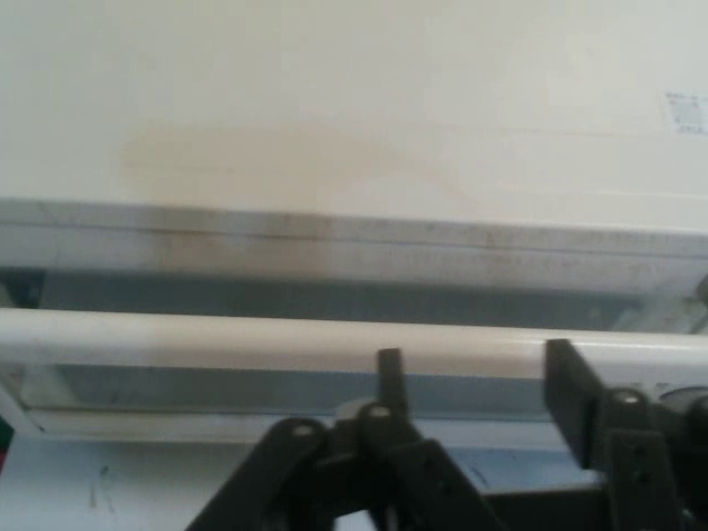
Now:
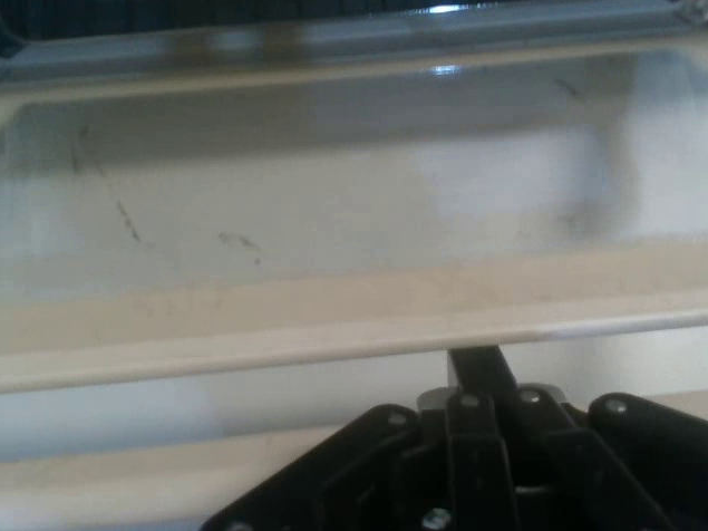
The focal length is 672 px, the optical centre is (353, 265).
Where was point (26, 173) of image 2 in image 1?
[53, 500]
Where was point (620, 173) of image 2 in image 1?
out of view
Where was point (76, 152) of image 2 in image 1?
[96, 486]
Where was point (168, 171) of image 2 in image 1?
[165, 511]
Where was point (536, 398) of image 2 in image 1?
on the gripper
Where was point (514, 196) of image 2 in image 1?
out of view
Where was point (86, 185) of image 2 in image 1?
[98, 517]
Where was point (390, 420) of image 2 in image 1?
on the gripper
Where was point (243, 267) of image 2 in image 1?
out of view
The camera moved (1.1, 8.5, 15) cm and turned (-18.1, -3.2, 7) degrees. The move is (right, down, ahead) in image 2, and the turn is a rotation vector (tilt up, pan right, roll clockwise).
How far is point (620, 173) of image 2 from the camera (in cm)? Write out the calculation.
Same point in image 1: out of view, so can't triangulate
Depth by eye ~ 39.5 cm
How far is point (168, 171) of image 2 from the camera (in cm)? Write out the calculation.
Same point in image 1: (165, 511)
Lens distortion: small
Corrected for the turn = (165, 511) rotated by (18.1, 3.2, -7) degrees = (232, 304)
Parallax in y = 304 - 171 = 133 px
Pixels from centre = 304 - 265 = 39 px
Depth = (focal length * move down - pixels from centre * move ahead) / parallax = (672 * 8.5 - 39 * 15) / 133 = (5712 - 585) / 133 = 5127 / 133 = 38.5 cm
